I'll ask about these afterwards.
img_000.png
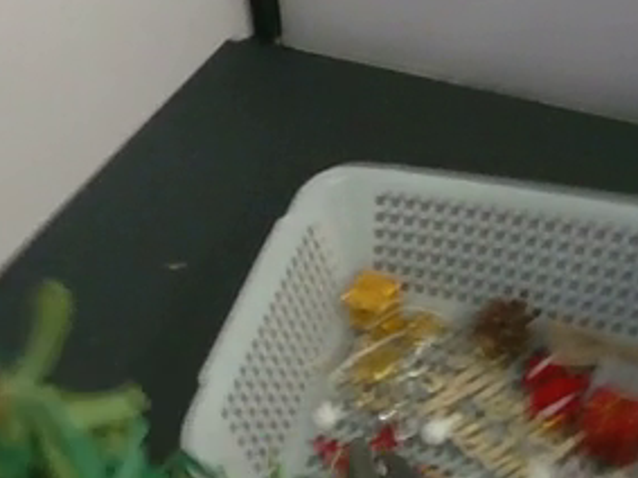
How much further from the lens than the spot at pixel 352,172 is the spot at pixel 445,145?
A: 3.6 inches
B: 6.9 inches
B
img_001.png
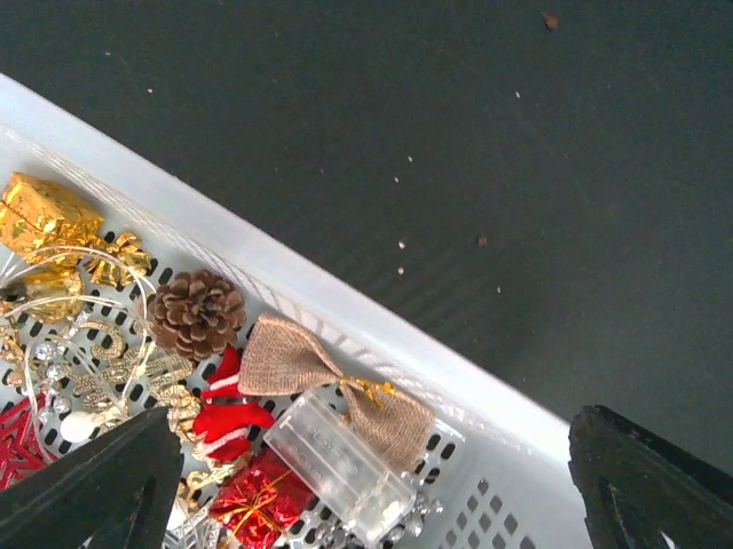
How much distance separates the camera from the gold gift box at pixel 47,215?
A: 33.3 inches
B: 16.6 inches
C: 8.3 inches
C
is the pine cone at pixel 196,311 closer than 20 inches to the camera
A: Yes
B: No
A
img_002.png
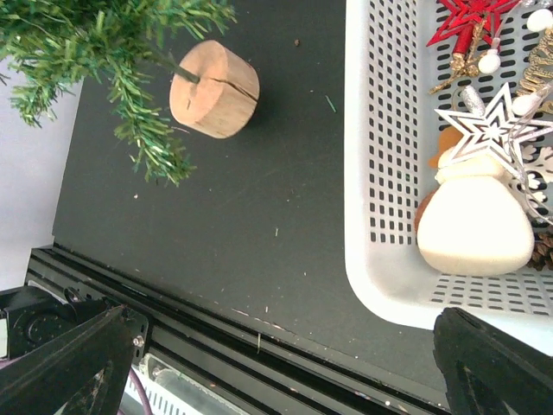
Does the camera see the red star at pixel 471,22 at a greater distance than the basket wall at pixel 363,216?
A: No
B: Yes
B
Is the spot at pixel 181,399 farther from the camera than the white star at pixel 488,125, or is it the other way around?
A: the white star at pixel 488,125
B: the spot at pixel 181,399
B
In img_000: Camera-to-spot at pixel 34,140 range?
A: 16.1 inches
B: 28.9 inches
B
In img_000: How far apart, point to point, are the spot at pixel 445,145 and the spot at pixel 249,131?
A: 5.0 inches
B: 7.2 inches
B
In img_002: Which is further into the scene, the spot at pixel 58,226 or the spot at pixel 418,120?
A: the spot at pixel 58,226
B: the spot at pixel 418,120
A
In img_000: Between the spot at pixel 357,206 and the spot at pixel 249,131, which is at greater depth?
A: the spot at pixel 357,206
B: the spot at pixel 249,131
B
